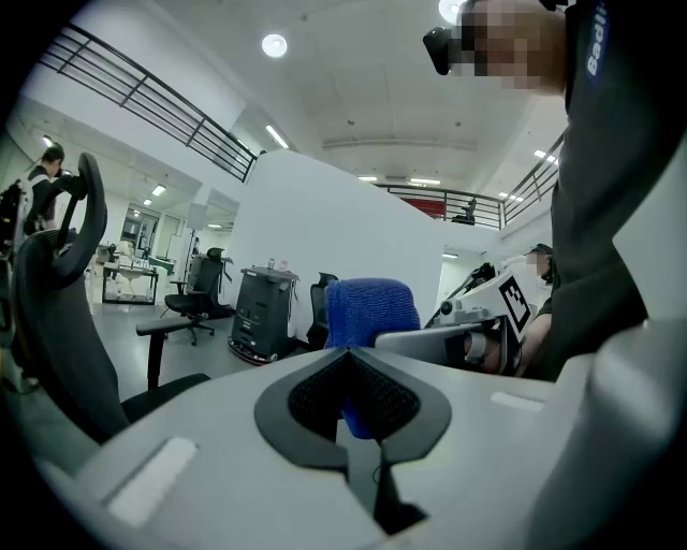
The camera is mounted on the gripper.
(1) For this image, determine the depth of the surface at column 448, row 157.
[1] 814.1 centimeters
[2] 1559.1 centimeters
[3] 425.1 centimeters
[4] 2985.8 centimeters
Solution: 3
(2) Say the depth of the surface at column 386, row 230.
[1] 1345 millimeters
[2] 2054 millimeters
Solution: 2
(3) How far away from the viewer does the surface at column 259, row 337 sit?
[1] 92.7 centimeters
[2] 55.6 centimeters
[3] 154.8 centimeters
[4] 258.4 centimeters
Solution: 3
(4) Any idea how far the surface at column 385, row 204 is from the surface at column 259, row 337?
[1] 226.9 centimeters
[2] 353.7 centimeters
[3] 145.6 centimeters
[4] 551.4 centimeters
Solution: 1
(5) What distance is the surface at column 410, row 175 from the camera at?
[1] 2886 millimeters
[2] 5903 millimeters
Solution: 2
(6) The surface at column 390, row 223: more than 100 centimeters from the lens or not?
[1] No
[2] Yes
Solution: 2
